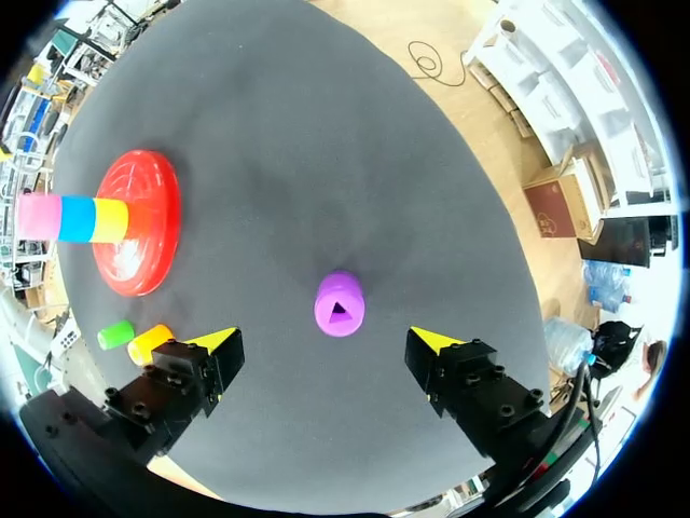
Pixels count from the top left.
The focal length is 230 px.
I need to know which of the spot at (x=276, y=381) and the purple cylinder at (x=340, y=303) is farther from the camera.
The spot at (x=276, y=381)

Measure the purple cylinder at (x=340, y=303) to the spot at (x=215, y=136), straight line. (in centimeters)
20.0 centimeters

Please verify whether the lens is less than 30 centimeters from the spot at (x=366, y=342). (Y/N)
Y

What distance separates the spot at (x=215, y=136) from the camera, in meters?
0.187 meters

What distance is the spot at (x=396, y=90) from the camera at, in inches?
6.9 inches

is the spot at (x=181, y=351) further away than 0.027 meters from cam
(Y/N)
Y

